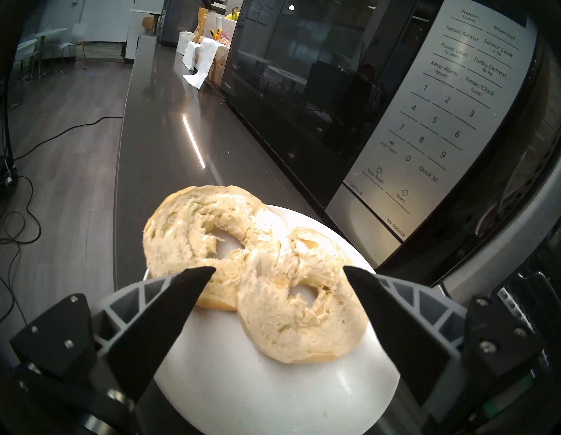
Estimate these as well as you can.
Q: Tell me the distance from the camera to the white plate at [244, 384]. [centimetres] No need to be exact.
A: About 11 centimeters
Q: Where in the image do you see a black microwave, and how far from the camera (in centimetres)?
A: [304, 90], 26 centimeters
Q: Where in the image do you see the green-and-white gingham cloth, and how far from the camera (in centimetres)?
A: No green-and-white gingham cloth in this image
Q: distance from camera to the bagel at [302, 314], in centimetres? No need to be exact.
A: About 13 centimeters
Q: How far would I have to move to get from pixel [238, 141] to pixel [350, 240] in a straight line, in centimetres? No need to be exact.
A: About 24 centimeters
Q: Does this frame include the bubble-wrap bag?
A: No
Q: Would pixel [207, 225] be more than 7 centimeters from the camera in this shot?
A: Yes
